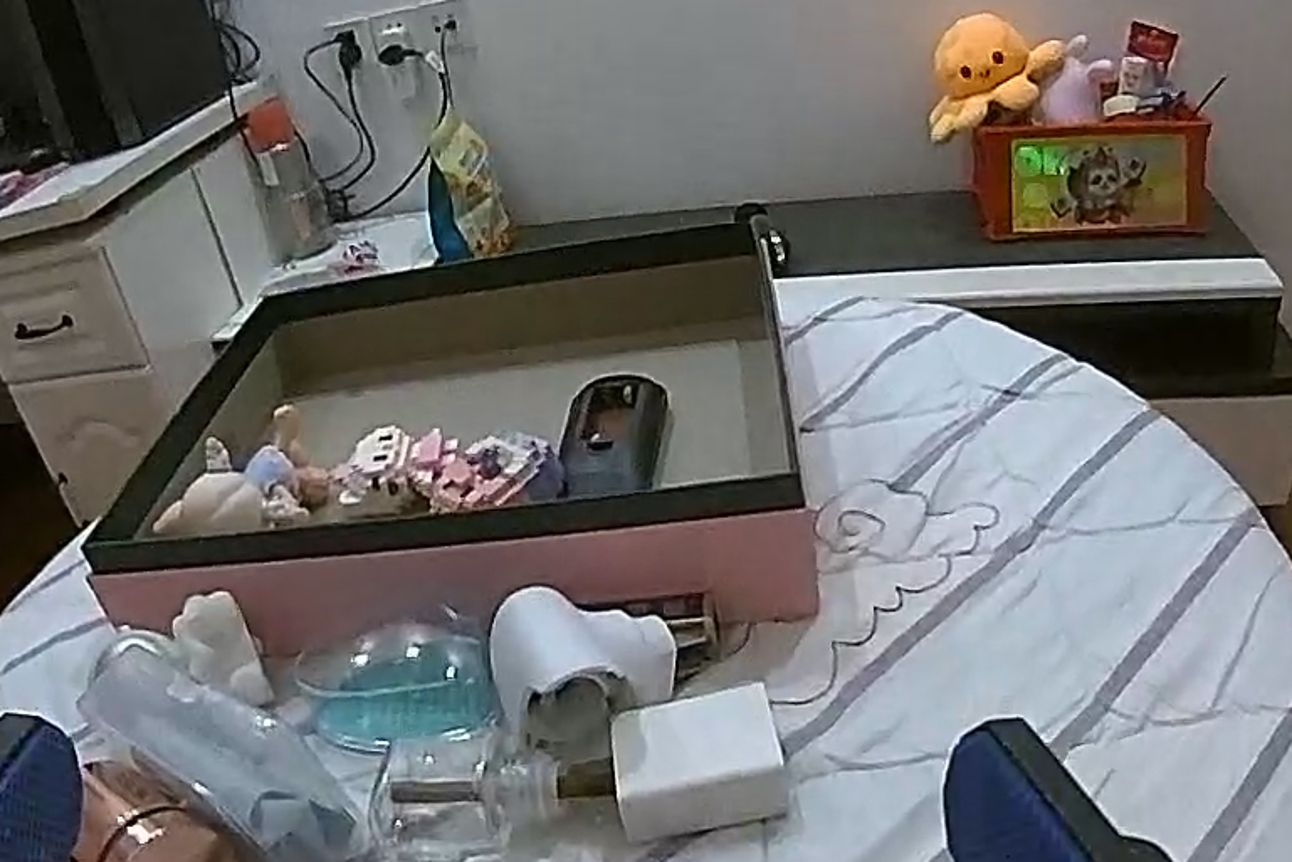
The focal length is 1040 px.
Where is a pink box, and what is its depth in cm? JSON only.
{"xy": [474, 348], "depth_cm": 56.9}
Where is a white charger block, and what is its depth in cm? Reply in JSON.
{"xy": [698, 765], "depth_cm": 28.3}
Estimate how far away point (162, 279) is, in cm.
139.2
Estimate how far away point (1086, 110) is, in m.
1.148
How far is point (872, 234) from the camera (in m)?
1.352
